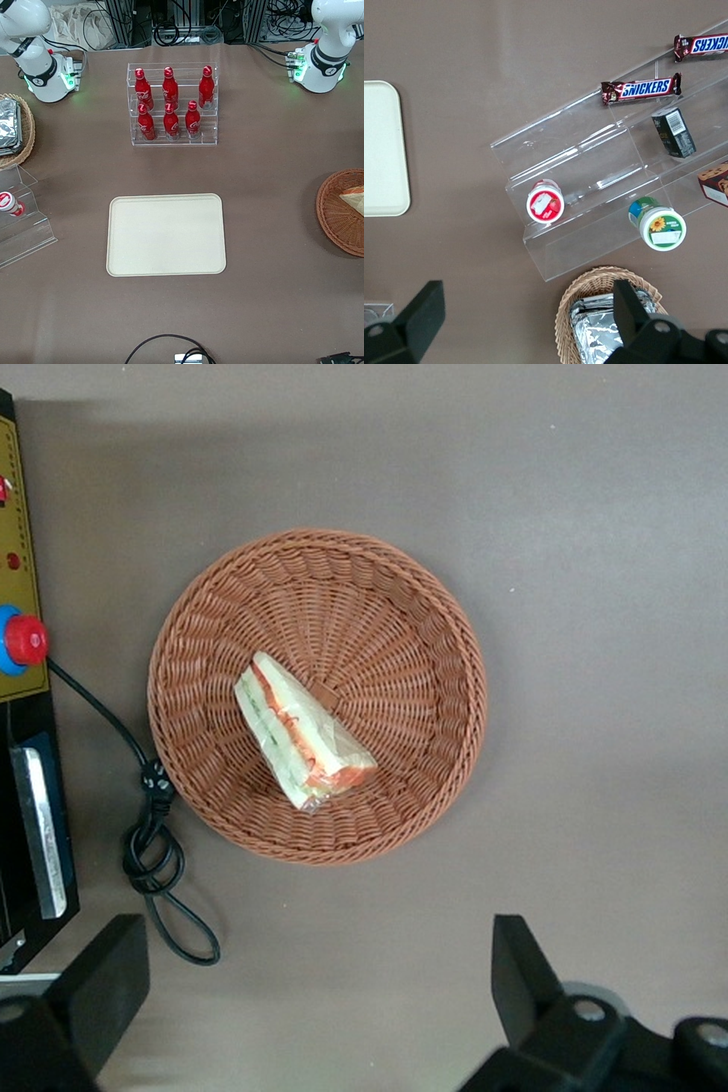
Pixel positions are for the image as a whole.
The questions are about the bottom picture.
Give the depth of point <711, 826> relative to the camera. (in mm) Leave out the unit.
582

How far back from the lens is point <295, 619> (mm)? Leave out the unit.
532

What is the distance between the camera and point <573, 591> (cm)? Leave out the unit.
53.9

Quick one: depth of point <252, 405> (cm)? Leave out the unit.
51.4

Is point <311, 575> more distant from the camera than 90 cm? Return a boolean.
false

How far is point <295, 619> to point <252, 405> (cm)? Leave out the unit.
18.7

